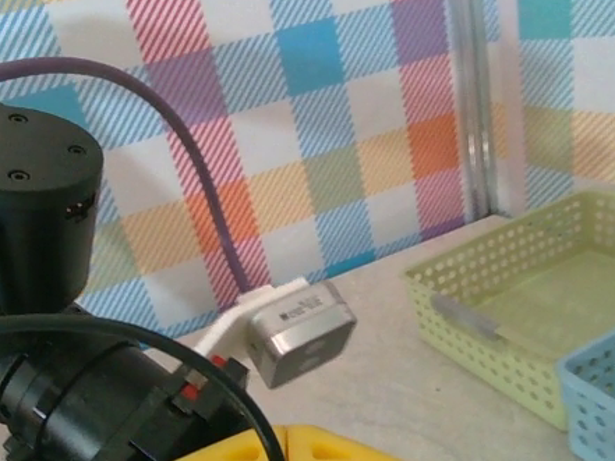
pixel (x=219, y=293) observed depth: 78.6cm
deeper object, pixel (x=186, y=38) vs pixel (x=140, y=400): Pixel (x=186, y=38)
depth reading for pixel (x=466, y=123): 86.8cm
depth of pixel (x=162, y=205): 71.8cm
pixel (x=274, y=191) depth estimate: 77.8cm
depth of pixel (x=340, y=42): 76.0cm
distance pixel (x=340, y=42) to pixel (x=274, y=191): 22.3cm
